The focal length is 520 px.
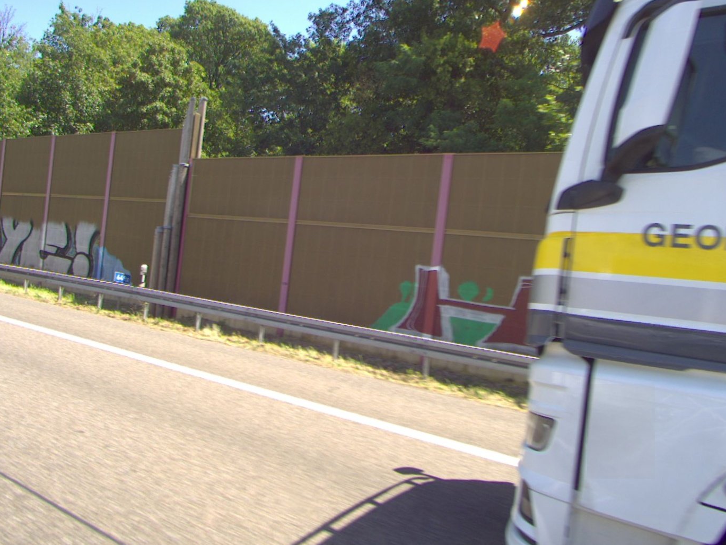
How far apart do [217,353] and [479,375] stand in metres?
5.30

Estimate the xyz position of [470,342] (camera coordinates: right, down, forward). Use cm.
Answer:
(223, 140, 1100)

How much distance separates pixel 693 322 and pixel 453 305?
8.91m

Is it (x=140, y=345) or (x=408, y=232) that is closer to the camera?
(x=140, y=345)

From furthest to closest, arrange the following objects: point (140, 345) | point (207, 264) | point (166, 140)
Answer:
point (166, 140) → point (207, 264) → point (140, 345)

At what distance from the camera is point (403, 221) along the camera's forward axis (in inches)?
469

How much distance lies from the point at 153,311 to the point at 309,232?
5582mm

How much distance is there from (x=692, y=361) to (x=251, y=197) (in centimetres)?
1283

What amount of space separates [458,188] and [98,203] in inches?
586

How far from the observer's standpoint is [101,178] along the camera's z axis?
19.8 m

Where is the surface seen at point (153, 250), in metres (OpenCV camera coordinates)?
(-7.46, -0.73, 18.31)

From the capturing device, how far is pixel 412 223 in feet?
38.7

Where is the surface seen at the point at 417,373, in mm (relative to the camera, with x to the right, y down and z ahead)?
(1096, 1985, 10716)

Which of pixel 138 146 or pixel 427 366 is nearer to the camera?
pixel 427 366

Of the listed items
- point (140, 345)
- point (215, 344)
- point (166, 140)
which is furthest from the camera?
point (166, 140)

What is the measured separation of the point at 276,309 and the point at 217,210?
11.0 feet

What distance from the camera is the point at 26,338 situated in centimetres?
844

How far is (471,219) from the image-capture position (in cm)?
1113

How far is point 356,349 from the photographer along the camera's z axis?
40.2 ft

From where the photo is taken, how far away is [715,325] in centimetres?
230

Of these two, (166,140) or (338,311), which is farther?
(166,140)

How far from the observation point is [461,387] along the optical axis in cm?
905

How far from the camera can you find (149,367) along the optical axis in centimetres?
742
